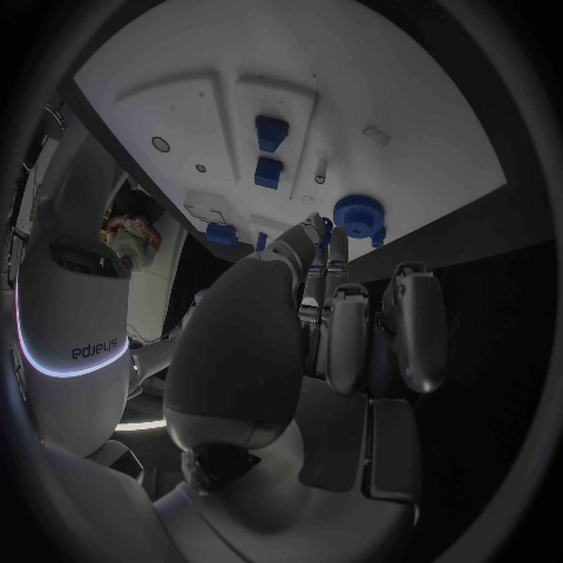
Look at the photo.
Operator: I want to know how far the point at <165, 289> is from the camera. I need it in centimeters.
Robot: 133.6 centimeters, roughly.
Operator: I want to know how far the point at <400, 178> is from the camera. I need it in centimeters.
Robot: 11.1 centimeters, roughly.
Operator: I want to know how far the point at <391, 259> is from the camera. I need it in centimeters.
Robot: 26.5 centimeters, roughly.
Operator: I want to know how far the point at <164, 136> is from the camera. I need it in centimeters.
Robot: 10.5 centimeters, roughly.
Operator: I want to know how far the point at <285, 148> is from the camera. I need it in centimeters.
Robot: 11.4 centimeters, roughly.
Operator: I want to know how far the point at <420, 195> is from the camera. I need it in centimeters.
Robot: 11.5 centimeters, roughly.
